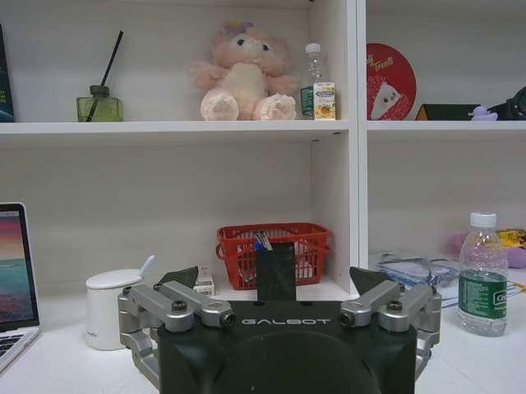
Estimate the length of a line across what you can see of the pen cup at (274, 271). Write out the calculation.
True span: about 6.7 cm
Edge pixels: (256, 272), (294, 271)
Span in the image = sqrt((294 - 256)^2 + (272 - 271)^2) = 38 px
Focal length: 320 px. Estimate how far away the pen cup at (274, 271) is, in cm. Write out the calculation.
Distance = focal length * true span / span in the image = 320 * 6.7 / 38 = 56.4 cm
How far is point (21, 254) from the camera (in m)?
0.492
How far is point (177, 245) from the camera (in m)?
0.820
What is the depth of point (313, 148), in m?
0.834
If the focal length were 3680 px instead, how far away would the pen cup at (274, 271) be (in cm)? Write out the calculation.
Distance = focal length * true span / span in the image = 3680 * 6.7 / 38 = 648.8 cm
